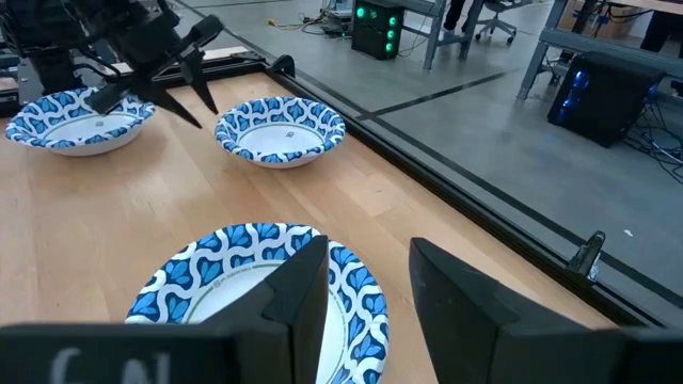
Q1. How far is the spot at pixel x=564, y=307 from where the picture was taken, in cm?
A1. approx. 33.2 centimeters

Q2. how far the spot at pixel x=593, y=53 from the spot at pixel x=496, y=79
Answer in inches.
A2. approx. 35.6 inches

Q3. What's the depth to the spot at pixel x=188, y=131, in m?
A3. approx. 0.554 meters

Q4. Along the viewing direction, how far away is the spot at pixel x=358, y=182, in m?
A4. approx. 0.475 meters

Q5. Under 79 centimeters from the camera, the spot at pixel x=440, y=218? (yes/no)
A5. yes

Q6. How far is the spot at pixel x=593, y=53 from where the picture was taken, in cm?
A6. approx. 228.5 centimeters

